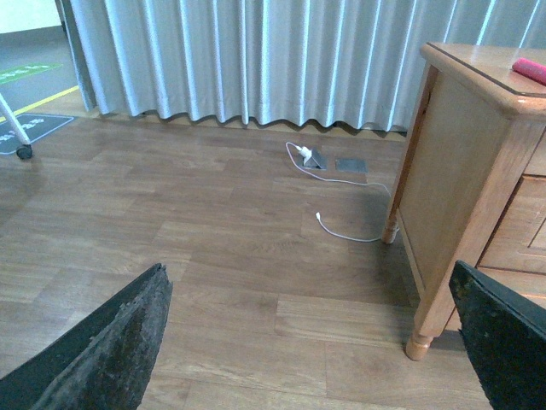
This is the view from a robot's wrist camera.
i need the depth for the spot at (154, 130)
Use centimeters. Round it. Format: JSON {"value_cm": 162}
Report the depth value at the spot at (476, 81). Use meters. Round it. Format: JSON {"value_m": 0.45}
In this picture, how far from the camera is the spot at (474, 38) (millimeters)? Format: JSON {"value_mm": 1367}
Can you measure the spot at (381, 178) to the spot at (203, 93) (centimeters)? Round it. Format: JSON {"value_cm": 94}
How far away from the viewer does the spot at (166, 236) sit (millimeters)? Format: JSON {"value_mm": 988}
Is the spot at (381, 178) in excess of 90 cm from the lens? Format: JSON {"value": true}
